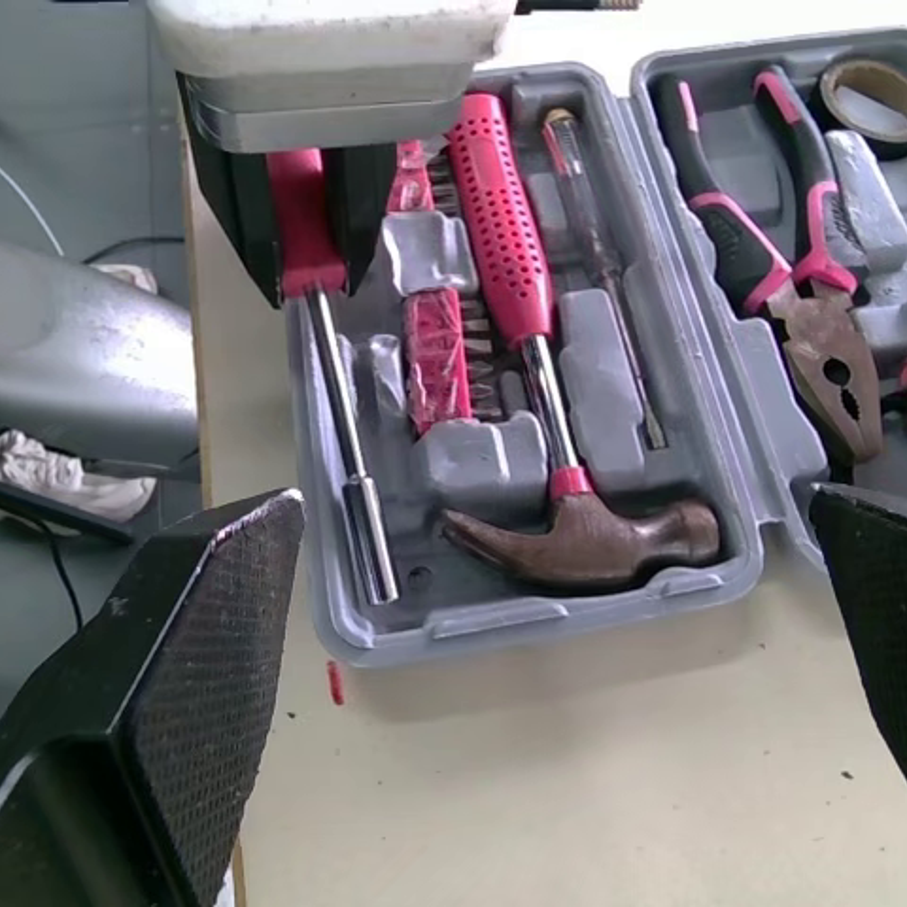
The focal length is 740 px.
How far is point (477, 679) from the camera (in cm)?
19.7
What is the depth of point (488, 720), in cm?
19.3
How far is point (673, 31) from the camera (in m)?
0.30
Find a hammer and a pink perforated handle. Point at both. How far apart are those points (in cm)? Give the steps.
Hammer: pixel (594, 548), depth ≈ 19.8 cm
Pink perforated handle: pixel (511, 256), depth ≈ 23.4 cm
Gap in the image plane ≈ 9.1 cm
Depth gap = 23.4 − 19.8 = 3.6 cm
Straight-line distance = √(gap in the image plane² + depth gap²) = √(9.1² + 3.6²) = 9.8 cm
